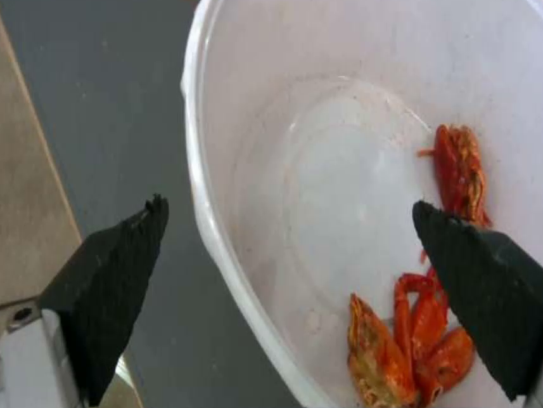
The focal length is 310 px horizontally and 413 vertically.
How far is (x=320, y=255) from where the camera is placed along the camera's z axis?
0.209 m

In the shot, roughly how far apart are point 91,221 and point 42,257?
82.5 centimetres

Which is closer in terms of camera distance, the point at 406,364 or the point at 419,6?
the point at 406,364

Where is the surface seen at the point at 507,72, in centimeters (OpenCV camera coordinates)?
(15.9, -6.7, 20.7)

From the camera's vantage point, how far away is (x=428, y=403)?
175mm

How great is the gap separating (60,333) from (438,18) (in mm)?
248

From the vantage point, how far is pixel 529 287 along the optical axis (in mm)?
77

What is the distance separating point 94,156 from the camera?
20.1 cm

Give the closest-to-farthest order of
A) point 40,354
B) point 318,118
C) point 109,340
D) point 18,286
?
point 40,354, point 109,340, point 318,118, point 18,286

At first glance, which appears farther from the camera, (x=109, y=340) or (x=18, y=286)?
(x=18, y=286)

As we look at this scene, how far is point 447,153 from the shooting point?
0.740 ft

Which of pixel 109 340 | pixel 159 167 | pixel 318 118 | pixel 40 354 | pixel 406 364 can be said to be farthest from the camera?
pixel 318 118

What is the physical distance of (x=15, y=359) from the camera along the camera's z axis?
60mm

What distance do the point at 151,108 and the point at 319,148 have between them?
12.5cm

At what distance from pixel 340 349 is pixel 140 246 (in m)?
0.140

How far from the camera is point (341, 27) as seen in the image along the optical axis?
22.0cm

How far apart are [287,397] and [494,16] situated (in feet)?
0.733

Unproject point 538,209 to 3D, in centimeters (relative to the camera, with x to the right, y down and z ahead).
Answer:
(17.0, 0.3, 19.6)

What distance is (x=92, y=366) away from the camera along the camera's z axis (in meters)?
0.074

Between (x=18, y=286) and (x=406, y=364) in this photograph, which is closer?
(x=406, y=364)

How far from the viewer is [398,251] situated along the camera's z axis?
222 mm

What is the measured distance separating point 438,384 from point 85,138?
25.0cm

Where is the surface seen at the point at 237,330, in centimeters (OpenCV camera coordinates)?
(-2.0, 5.7, 18.5)
